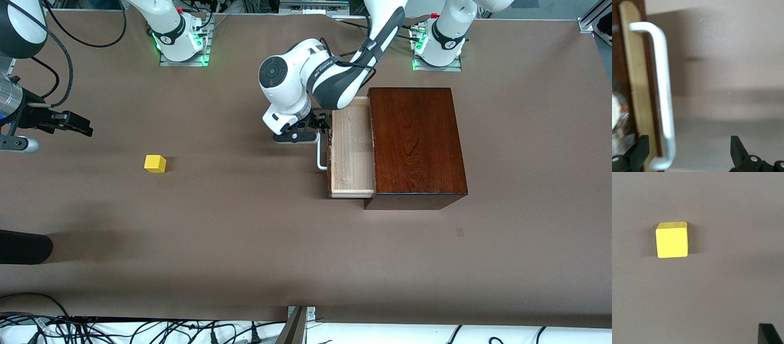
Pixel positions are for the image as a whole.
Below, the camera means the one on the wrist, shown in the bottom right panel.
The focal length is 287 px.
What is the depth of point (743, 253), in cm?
52.3
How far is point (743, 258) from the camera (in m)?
0.53
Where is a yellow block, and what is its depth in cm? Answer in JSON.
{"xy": [671, 239], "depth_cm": 46.3}
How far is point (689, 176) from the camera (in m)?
0.49
